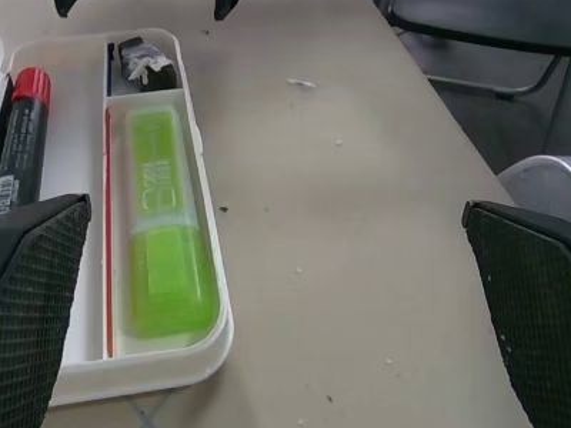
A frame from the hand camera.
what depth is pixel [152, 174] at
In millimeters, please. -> About 220 mm
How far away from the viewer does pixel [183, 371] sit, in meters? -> About 0.165 m
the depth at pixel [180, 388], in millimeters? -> About 165 mm
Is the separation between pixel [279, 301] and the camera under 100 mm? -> No
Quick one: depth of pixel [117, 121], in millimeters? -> About 247 mm
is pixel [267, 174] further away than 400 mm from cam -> No
